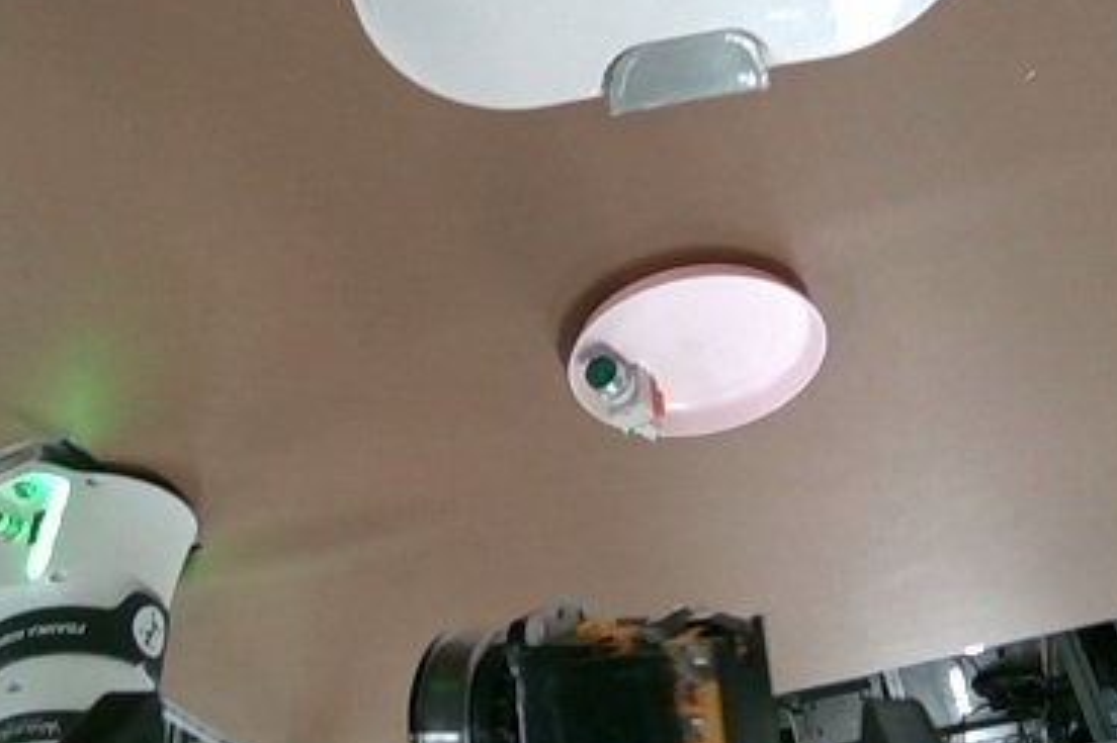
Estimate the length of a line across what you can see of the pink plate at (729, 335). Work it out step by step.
Real size ≈ 17.8 cm
Opposite edges: (575, 350), (824, 350)
Size in the image = 824 − 575 = 249 px
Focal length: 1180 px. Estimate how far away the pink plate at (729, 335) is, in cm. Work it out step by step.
Depth = focal length × real size / size in the image = 1180 × 17.8 / 249 = 84.4 cm
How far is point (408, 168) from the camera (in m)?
0.69
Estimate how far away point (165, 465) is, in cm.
89.9
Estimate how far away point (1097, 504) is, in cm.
109.6
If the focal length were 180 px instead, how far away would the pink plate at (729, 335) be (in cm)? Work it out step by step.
Depth = focal length × real size / size in the image = 180 × 17.8 / 249 = 12.9 cm
